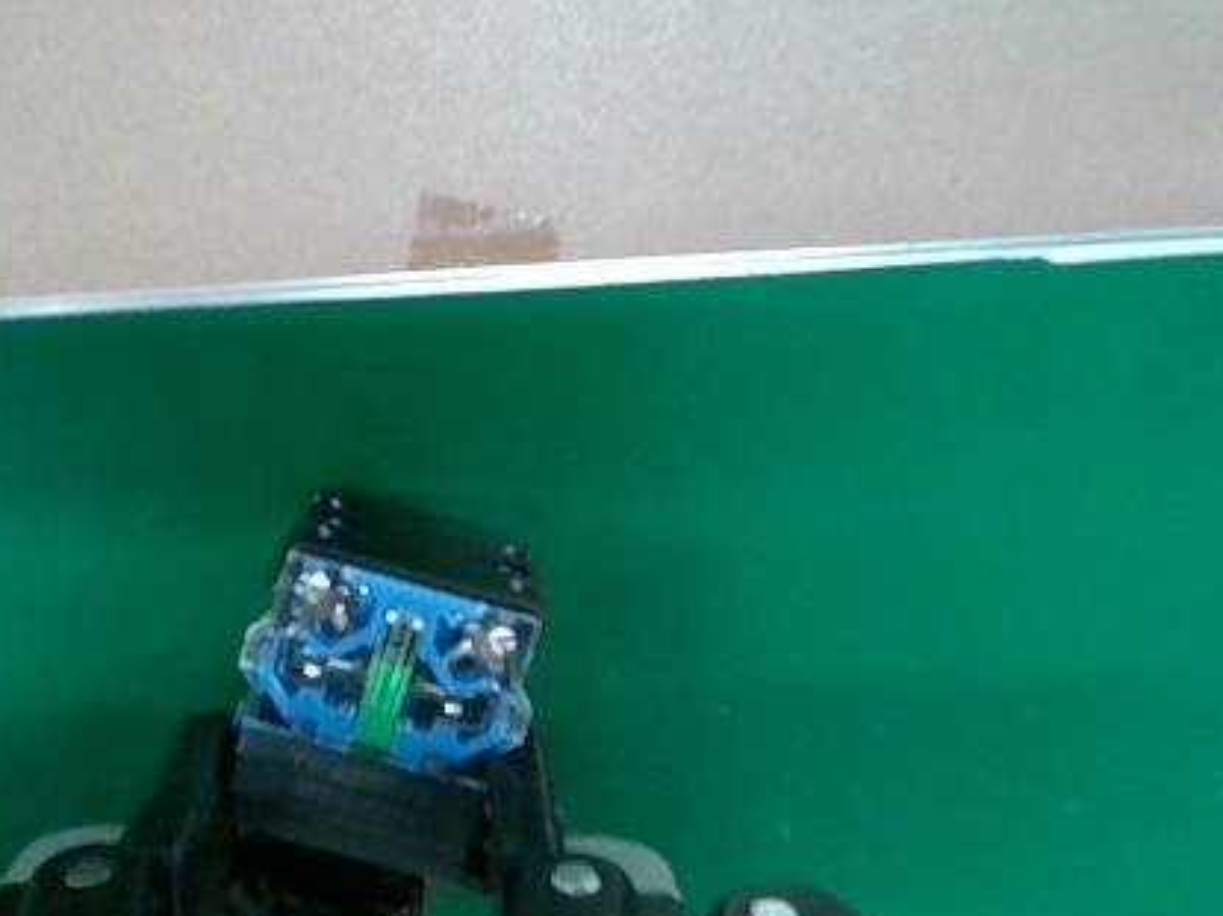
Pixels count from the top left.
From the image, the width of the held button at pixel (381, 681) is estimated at 3.4 centimeters.
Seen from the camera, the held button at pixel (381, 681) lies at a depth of 14.2 centimeters.
